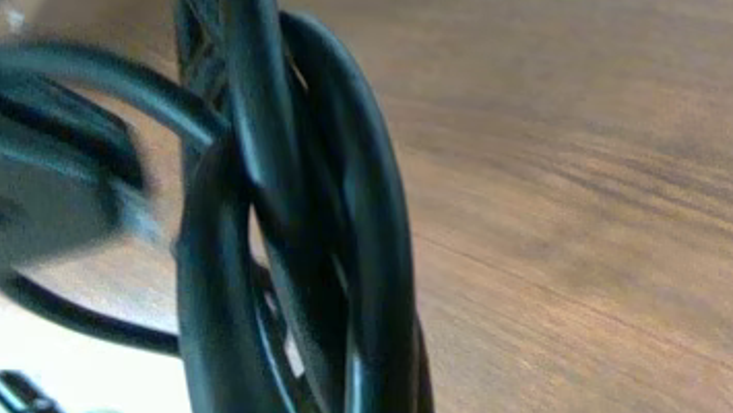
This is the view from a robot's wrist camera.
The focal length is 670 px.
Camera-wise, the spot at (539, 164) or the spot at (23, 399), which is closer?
the spot at (539, 164)
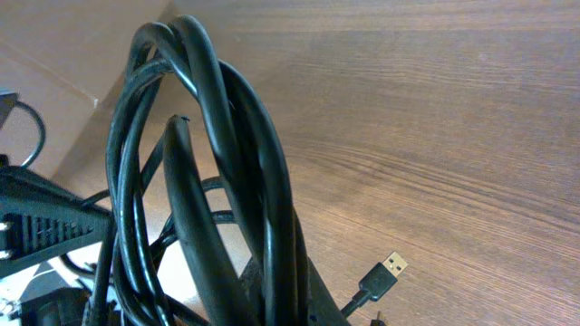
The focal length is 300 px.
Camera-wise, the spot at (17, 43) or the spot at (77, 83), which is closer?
the spot at (17, 43)
